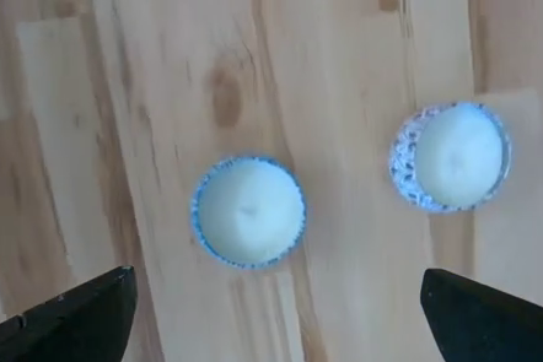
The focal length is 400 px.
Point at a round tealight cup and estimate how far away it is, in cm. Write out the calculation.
Position in the image: (404, 152)
Edge pixels: (390, 167), (511, 148)
Apparent size = sqrt((511 - 390)^2 + (167 - 148)^2) = 122 px
Real size ≈ 6.8 cm
Distance = focal length * real size / apparent size = 400 * 6.8 / 122 = 22.3 cm
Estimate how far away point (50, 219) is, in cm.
23.3
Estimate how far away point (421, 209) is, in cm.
25.6
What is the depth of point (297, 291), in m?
0.25
